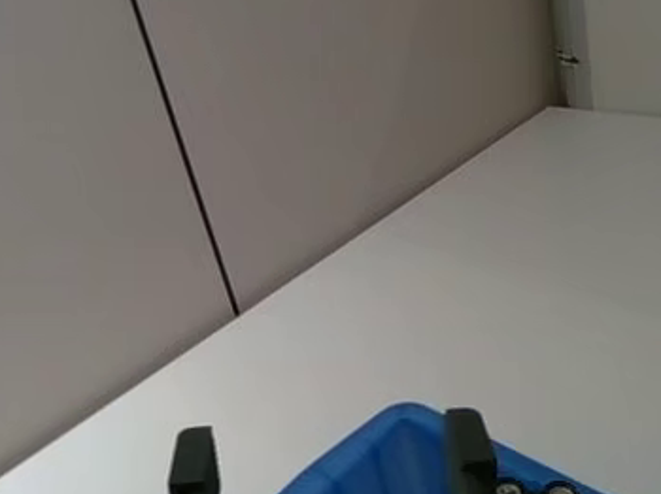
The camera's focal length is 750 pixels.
Work out how far point 216,419 is from the camera's viewpoint.
about 45.5 centimetres
distance from camera to point 129,29?
about 45.3 centimetres
Point 248,302 is how far from the camera?
about 57.0 centimetres
Which is nearer to the camera, would you say: point 641,80 or point 558,291?
point 558,291
What's the length of the vector from point 522,289 to point 641,80?
about 31.2 centimetres
Calculate the distance from point 129,29 to point 558,291.
about 32.3 centimetres
How far off is point 522,289 from whoever took this picture?
about 50.7 centimetres
Is point 97,300 more than 21 centimetres from where the picture was taken?
yes
